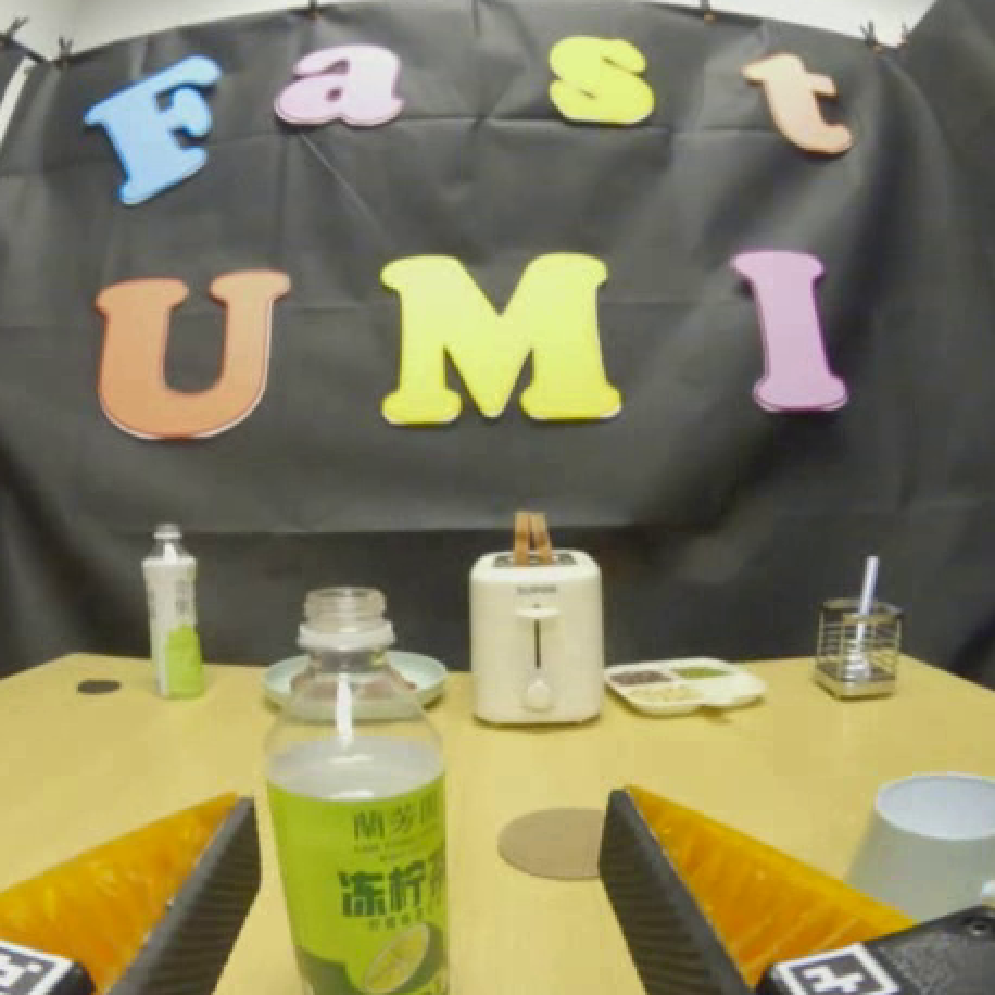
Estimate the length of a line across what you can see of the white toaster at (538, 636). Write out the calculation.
True size: about 11.8 cm
Endpoints: (472, 636), (602, 636)
Size in pixels = 602 - 472 = 130 px
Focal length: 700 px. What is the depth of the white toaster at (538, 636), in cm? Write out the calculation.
Distance from the camera = focal length * true size / size in pixels = 700 * 11.8 / 130 = 63.5 cm
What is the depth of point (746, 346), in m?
0.938
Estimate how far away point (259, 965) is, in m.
0.250
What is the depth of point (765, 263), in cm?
94.2
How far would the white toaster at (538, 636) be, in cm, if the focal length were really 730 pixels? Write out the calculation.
Distance from the camera = focal length * true size / size in pixels = 730 * 11.8 / 130 = 66.3 cm
